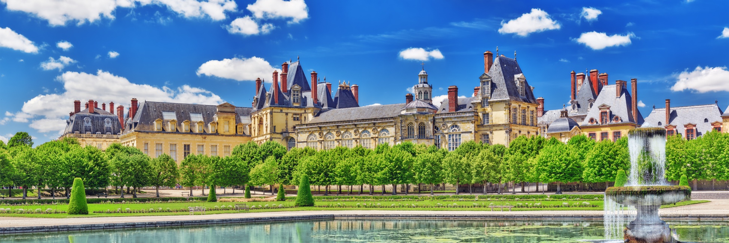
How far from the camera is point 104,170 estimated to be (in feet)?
213

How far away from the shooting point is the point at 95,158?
64812 mm

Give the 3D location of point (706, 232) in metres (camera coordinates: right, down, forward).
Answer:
(15.01, 4.87, 33.59)

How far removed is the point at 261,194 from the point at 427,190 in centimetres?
1616

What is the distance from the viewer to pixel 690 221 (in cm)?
3766

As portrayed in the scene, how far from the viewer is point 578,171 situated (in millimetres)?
63750

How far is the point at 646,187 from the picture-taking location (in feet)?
91.8

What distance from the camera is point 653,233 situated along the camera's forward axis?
93.4 feet

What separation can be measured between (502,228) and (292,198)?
92.8 feet

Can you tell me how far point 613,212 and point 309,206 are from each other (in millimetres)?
23784

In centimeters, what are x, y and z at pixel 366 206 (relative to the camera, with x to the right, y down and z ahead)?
(11, 570, 5109)

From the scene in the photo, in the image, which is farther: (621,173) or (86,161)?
(86,161)

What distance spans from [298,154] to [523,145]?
2322cm

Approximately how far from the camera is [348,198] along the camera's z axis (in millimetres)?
60250

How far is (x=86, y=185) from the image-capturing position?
6241 centimetres

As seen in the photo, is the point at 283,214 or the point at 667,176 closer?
the point at 283,214

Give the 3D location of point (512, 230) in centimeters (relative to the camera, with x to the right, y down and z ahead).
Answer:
(699, 516, 3609)

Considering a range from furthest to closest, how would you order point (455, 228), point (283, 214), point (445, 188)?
point (445, 188)
point (283, 214)
point (455, 228)

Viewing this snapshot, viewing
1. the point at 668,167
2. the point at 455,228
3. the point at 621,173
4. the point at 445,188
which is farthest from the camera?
the point at 445,188

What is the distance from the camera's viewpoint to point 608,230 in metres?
34.8

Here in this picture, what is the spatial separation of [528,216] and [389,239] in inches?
429

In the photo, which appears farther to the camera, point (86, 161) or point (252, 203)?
point (86, 161)

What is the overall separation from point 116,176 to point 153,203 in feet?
42.2
